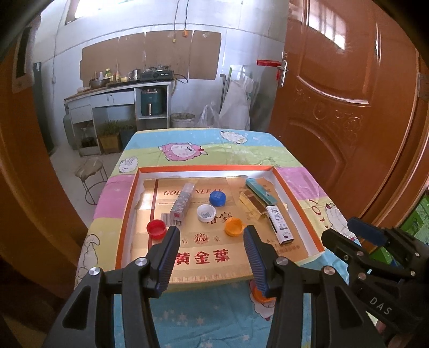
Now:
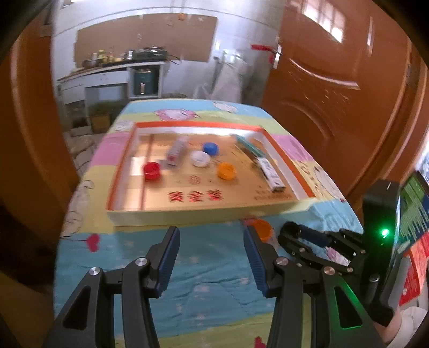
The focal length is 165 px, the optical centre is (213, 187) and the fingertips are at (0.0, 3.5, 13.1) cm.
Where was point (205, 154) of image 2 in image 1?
[212, 207]
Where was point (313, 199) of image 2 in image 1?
[322, 252]
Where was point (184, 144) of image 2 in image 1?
[189, 194]
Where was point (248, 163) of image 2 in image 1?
[256, 213]
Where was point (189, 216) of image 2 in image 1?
[196, 279]
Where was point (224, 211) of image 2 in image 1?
[230, 275]
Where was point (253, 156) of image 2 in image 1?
[262, 206]
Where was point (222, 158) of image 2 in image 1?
[230, 209]
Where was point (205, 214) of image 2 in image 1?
[211, 277]
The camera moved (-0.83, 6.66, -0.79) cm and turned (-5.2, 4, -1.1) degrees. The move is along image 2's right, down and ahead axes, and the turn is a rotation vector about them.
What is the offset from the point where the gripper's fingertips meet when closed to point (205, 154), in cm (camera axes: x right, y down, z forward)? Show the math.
Match in image 1: (212, 207)
Lens distortion: small
With the camera's turn undone = (212, 207) rotated by (5.2, -4, 1.1) degrees = (200, 192)
Shift in y = 192 - 154 = 38 px
Pixels from centre = 192 - 187 = 5 px
Depth = (focal length * move down - pixels from centre * move ahead) / shift = (165 * 6.66 - 5 * (-0.79)) / 38 = (1098.9 - (-3.95)) / 38 = 1102.85 / 38 = 29.0 cm
Right of the camera: about -1.3 cm
Down from the camera: about -5.9 cm
From the fingertips = (right, down, depth) - fingertips = (-1.3, -5.9, 29.0) - (0.0, 3.5, 13.1) = (-1.3, -9.4, 15.9) cm
Between the fingers? no
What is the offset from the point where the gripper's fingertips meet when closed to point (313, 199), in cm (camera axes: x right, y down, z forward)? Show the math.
Match in image 1: (322, 252)
Lens distortion: too large to triangulate
Depth by eye: about 22.6 cm
Right of the camera: about 16.0 cm
Down from the camera: about 1.9 cm
From the fingertips = (right, down, depth) - fingertips = (16.0, 1.9, 22.6) - (0.0, 3.5, 13.1) = (16.0, -1.6, 9.5) cm
Between the fingers? no
